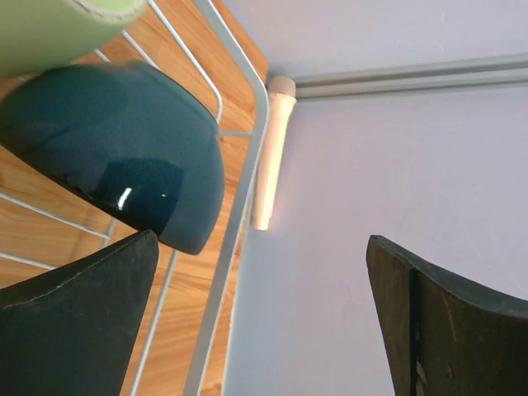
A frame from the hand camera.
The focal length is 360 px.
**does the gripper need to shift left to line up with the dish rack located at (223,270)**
yep

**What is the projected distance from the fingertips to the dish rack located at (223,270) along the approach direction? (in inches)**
The dish rack located at (223,270) lies ahead of the gripper tips, along the gripper axis, by 1 inch.

